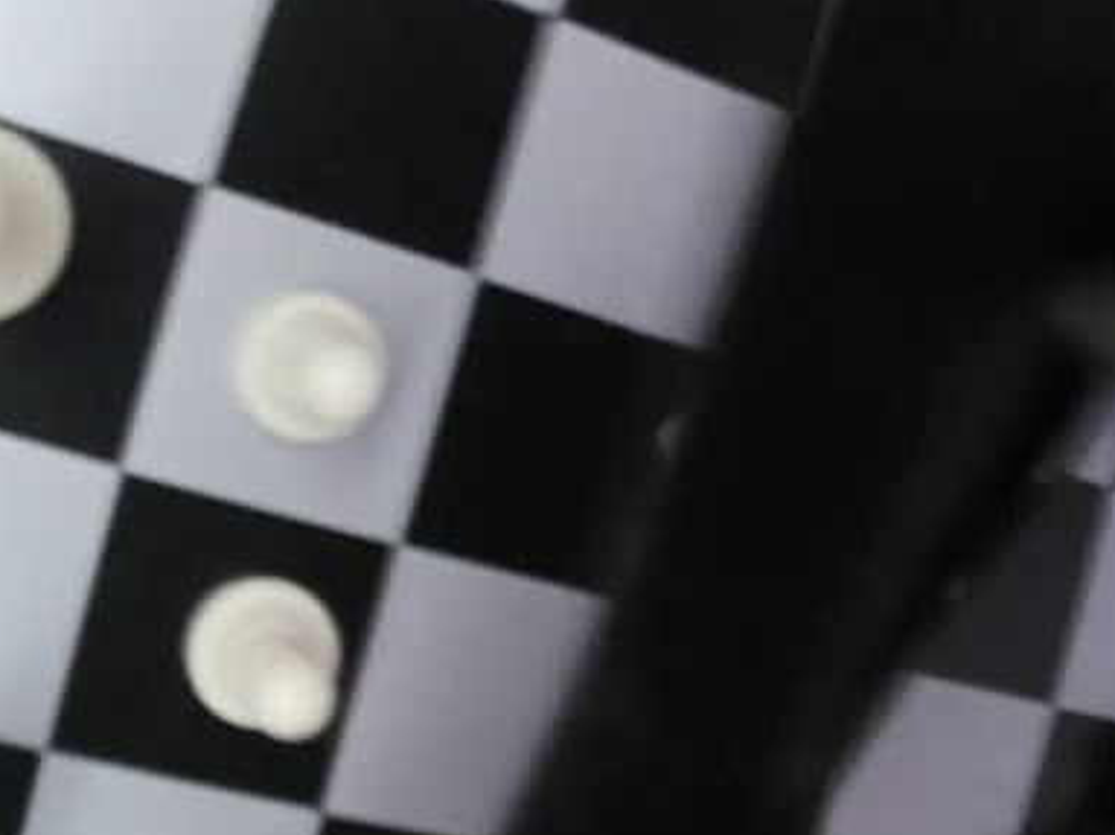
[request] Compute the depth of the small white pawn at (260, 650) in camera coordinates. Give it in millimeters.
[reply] 151 millimeters
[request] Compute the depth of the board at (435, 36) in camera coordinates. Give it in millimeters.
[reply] 164 millimeters
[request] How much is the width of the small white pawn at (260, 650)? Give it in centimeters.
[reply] 1.7 centimeters
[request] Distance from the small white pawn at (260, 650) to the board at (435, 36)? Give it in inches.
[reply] 2.8 inches
